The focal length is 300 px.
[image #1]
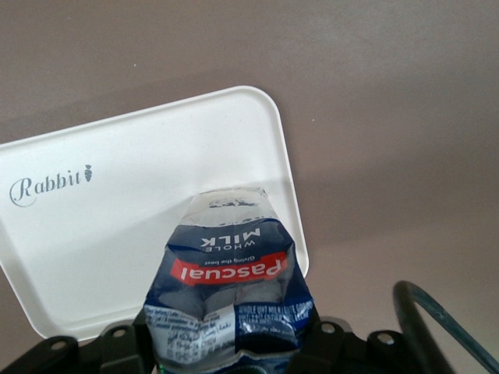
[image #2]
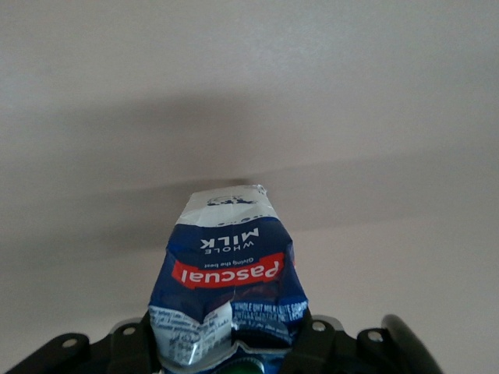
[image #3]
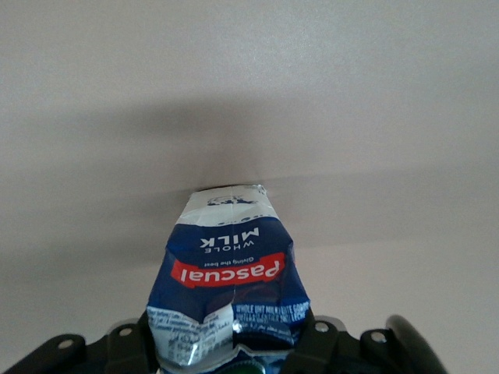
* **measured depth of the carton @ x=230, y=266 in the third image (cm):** 14
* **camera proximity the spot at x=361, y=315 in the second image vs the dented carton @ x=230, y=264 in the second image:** dented carton @ x=230, y=264 in the second image
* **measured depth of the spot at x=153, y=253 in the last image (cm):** 32
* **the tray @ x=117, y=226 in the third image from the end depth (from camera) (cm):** 30
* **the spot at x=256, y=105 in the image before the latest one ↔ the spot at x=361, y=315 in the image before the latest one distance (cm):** 32
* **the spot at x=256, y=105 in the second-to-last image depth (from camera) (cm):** 31
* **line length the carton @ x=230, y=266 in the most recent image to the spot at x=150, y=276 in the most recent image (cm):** 22
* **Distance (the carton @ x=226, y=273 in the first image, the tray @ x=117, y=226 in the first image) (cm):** 21
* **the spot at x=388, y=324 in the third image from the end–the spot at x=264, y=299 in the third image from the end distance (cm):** 32
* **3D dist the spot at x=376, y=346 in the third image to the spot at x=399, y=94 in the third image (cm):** 24
